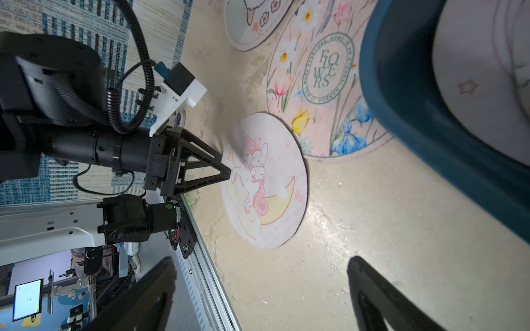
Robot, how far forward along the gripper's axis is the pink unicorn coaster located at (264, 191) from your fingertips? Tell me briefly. 0.158 m along the approach axis.
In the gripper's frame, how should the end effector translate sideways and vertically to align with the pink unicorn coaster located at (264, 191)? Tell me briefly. You'd move 0.001 m to the right and 0.062 m down.
